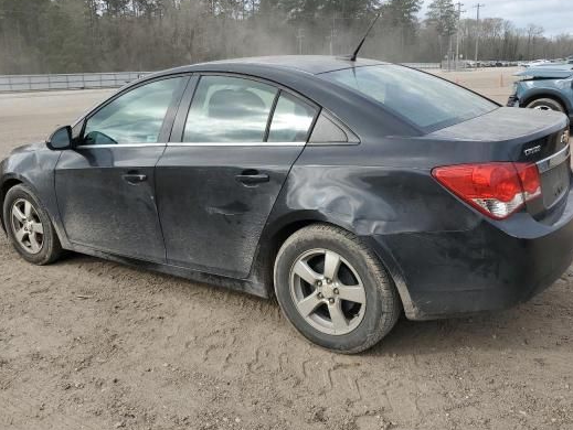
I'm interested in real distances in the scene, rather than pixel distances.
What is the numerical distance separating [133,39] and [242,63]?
77931mm

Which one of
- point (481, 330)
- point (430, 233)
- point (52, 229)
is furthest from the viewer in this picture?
point (52, 229)

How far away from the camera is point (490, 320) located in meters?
3.56

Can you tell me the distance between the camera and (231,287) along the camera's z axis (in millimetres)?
3615

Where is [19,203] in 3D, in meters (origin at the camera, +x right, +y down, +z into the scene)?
(-2.13, -0.09, 4.79)

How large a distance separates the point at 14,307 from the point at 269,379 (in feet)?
6.61

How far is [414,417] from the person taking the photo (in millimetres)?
2688

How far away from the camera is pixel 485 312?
2.92 m

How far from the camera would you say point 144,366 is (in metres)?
3.23

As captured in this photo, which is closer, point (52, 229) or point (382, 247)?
point (382, 247)

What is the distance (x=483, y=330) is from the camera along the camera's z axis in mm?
3446

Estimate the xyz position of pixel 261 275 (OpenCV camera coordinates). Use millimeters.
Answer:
(-145, 345, 3432)

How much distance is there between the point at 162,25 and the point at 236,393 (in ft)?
268

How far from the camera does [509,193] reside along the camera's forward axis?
2.77 m

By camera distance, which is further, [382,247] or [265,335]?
[265,335]

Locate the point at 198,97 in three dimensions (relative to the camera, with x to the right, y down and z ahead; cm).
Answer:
(-55, -73, 371)

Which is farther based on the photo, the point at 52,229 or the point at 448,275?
the point at 52,229

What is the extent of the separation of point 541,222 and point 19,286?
3.56 m

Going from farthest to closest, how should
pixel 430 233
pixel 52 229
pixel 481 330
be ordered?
pixel 52 229
pixel 481 330
pixel 430 233

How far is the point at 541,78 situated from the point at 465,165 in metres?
9.30

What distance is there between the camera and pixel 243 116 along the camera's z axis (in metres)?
3.50

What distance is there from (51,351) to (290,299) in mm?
1408

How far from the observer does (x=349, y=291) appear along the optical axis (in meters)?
3.08
